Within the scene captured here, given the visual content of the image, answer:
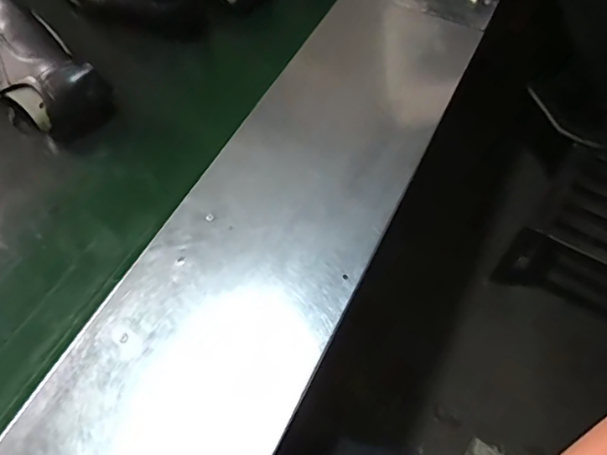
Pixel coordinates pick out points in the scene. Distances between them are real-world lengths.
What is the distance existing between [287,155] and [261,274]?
0.527 feet

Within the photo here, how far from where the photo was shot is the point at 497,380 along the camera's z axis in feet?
4.46

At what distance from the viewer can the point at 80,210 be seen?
62.3 centimetres

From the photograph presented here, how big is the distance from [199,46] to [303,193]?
365 mm

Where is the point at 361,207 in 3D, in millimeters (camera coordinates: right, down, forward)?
(65, -23, 596)

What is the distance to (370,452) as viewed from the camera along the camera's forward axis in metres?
0.61

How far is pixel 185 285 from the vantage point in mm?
549

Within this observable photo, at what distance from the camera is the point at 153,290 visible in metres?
0.54

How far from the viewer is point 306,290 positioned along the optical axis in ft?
1.80

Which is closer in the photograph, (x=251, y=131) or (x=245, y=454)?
(x=245, y=454)

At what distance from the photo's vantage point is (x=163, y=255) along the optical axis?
567 millimetres

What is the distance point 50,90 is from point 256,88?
0.35m

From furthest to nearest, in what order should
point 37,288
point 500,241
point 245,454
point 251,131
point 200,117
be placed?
point 500,241 > point 200,117 > point 251,131 > point 37,288 > point 245,454

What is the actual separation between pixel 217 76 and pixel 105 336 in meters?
0.50

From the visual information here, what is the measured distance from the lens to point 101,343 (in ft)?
1.69

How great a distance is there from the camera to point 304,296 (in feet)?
1.79

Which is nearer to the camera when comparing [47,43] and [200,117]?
[47,43]

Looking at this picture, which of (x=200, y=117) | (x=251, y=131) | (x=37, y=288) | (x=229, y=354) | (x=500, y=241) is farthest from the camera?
(x=500, y=241)

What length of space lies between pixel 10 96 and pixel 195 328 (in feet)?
1.37

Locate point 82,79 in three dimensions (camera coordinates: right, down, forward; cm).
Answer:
(-28.3, -19.0, 67.1)

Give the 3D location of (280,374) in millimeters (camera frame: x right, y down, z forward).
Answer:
(-22, 139, 504)

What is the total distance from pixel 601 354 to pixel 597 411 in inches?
5.62

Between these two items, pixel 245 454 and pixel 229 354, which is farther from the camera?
pixel 229 354
